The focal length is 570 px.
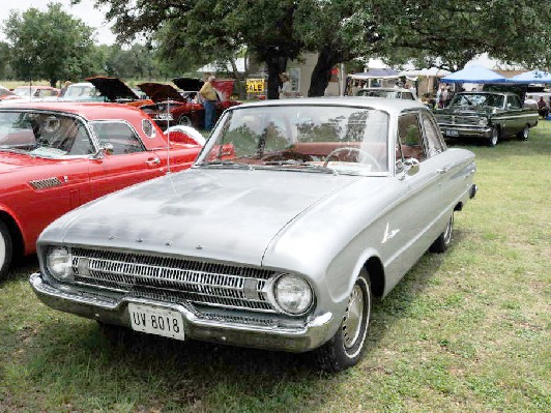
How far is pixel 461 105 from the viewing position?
643 inches

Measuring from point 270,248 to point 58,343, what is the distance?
1841 millimetres

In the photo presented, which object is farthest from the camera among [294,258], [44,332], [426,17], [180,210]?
[426,17]

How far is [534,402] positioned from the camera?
311 centimetres

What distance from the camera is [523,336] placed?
154 inches

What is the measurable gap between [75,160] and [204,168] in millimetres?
1571

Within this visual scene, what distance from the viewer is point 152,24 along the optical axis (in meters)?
21.0

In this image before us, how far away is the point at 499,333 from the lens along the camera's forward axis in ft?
13.0

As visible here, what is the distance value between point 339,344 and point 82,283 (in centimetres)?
150

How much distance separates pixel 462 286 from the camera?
4.87 meters

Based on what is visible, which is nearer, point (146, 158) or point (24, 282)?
point (24, 282)

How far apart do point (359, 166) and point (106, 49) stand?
63.1 meters

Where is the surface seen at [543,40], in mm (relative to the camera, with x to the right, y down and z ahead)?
(7209, -4463, 15509)

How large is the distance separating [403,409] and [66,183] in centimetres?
345

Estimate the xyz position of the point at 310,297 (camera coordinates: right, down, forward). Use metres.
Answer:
(0.17, 0.44, 2.77)

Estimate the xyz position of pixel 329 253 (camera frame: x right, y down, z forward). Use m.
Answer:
(0.27, 0.23, 2.83)

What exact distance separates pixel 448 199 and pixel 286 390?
2.87 m

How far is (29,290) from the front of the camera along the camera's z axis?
460 centimetres

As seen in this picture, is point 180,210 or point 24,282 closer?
point 180,210

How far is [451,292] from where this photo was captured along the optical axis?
4718 millimetres

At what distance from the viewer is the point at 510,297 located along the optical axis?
4.62 metres

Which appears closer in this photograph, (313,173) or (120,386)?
(120,386)

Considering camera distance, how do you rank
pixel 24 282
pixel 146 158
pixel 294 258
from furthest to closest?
pixel 146 158 → pixel 24 282 → pixel 294 258
